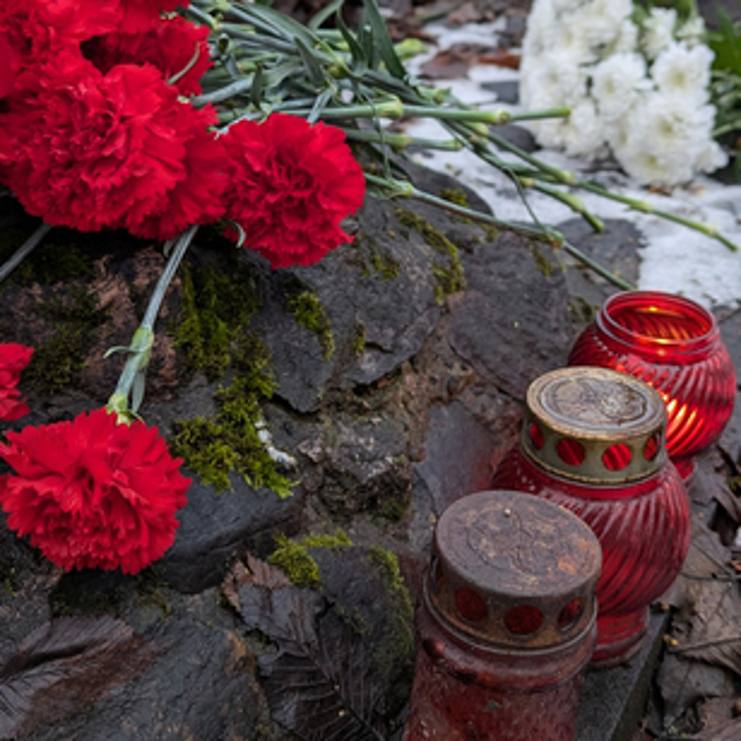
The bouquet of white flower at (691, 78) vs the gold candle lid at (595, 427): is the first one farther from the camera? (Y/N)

Y

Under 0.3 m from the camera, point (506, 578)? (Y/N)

N

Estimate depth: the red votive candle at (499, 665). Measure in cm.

From the viewpoint of this photo, the red votive candle at (499, 665) is 45.4 cm away.

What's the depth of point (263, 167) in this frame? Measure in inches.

The estimated depth of point (263, 167) from the camera is 19.4 in.

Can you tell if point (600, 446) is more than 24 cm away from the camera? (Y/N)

Y

